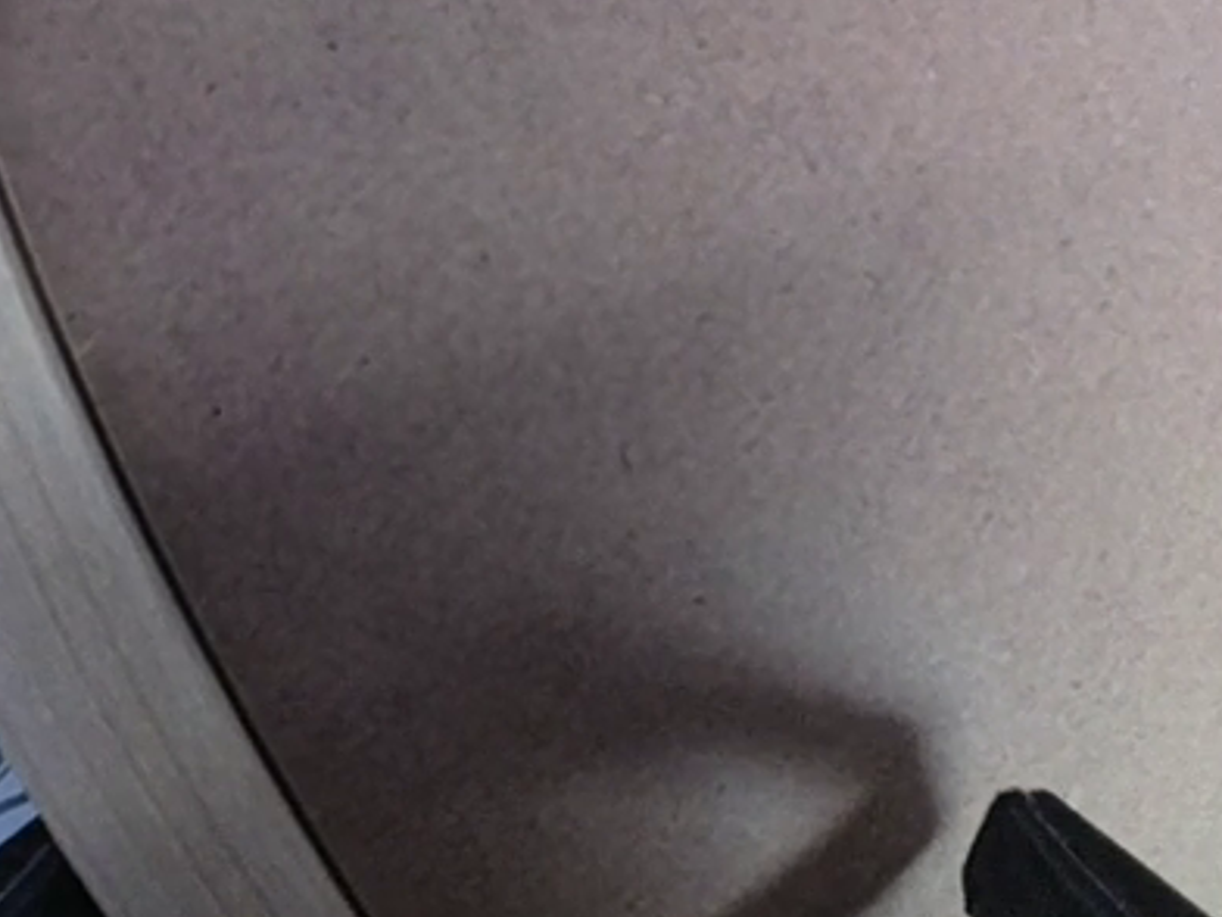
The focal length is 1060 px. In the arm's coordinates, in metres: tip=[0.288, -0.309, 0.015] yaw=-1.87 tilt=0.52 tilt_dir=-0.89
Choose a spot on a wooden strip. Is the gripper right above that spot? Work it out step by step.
Wooden strip: pixel (88, 675)
Where the gripper would land: (558, 863)
Error right in the image ≈ -0.040 m
Error up in the image ≈ 0.027 m
Image right, in the arm's axes = (cos(yaw), sin(yaw)) = (cos(-1.87), sin(-1.87)) = (-0.295, -0.956)
Image up, in the arm's axes = (-sin(yaw), cos(yaw)) = (0.956, -0.295)
Move = error right × image right + error up × image up = -0.040 × (-0.295, -0.956) + 0.027 × (0.956, -0.295) = (0.038, 0.030) m
Target = tip + move = (0.288, -0.309) + (0.038, 0.030) = (0.326, -0.279) m
Length of the move = √(0.038² + 0.030²) = 0.048 m
Lined up (within 0.02 m)? 0.048 ≥ 0.02, so no
